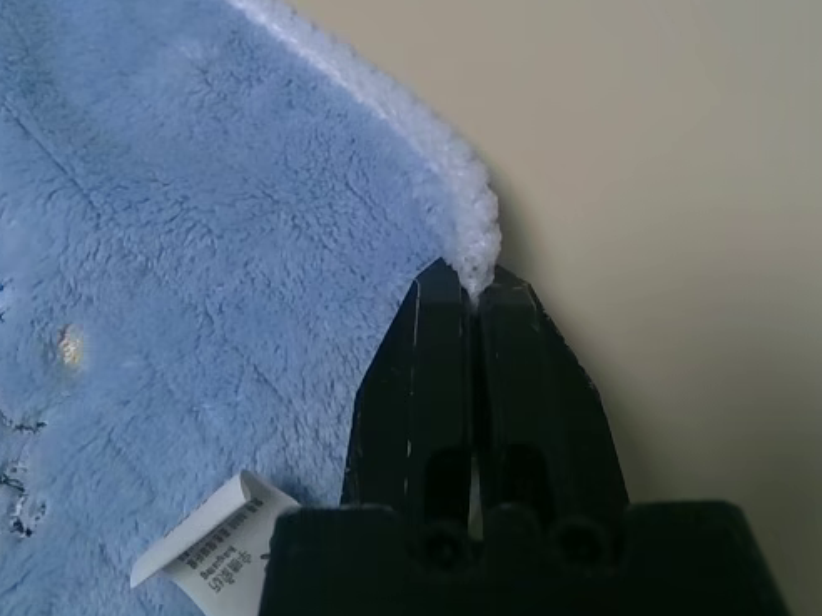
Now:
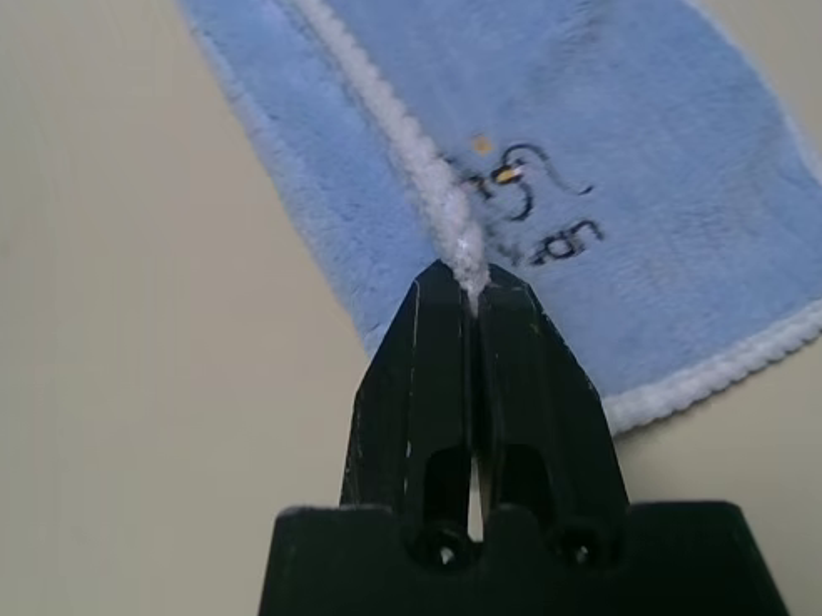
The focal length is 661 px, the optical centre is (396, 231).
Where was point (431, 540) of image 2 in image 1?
on the gripper
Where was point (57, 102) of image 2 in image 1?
out of view
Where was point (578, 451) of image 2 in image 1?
on the gripper
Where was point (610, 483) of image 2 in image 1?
on the gripper
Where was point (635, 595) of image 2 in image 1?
on the gripper
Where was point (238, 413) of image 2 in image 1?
out of view
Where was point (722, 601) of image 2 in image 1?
on the gripper
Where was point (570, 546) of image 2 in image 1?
on the gripper
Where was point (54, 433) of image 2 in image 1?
out of view
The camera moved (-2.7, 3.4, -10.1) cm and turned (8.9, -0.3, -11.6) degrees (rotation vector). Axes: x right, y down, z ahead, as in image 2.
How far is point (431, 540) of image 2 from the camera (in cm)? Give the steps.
Match in image 1: it moves with the camera, so can't triangulate
Depth ≈ 6.8 cm
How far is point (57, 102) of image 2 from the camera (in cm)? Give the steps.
Match in image 1: out of view, so can't triangulate
Depth ≈ 24.4 cm
